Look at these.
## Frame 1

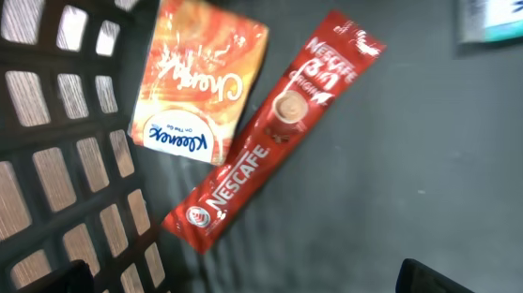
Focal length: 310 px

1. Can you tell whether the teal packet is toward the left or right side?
Right
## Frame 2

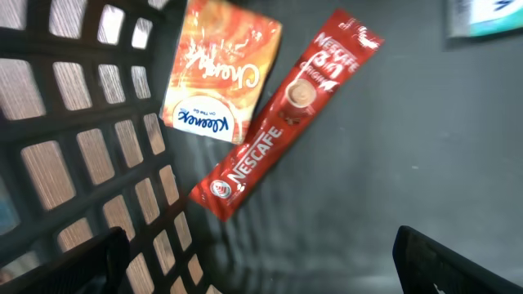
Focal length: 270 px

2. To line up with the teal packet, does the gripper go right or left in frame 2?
Right
